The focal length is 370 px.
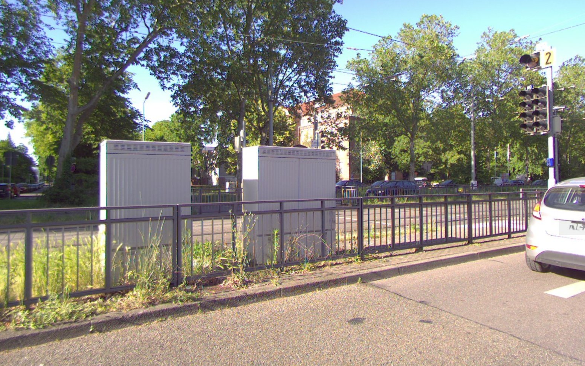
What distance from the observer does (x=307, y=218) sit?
5.63 metres

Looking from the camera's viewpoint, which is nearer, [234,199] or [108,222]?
[108,222]

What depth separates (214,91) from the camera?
80.0 feet

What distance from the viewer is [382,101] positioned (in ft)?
123

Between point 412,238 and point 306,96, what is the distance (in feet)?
72.8

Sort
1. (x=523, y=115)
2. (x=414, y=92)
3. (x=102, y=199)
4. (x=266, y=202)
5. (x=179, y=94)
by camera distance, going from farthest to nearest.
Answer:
(x=414, y=92) > (x=179, y=94) > (x=523, y=115) > (x=266, y=202) > (x=102, y=199)

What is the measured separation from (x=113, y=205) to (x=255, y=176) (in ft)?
6.34

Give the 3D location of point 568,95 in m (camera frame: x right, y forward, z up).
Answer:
(39.05, 53.93, 11.90)

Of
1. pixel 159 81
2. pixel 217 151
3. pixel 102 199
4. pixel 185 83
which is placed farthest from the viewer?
pixel 217 151

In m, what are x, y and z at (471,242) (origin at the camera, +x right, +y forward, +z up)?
(3.33, 7.10, -1.06)

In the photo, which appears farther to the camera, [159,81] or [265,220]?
[159,81]

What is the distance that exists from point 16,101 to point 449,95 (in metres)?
42.7

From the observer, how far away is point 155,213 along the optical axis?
14.5 ft

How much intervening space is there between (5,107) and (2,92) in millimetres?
912

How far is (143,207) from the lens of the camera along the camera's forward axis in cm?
433

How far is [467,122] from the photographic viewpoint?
4294 centimetres

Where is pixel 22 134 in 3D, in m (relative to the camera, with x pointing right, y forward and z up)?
(-35.87, 47.57, 6.18)

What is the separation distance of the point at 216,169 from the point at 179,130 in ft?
34.8

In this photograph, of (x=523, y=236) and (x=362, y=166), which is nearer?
(x=523, y=236)

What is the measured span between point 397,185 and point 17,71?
22.4 meters

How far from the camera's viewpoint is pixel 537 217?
5.48 meters

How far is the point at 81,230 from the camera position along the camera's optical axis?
9.15 metres

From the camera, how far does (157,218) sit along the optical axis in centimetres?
421
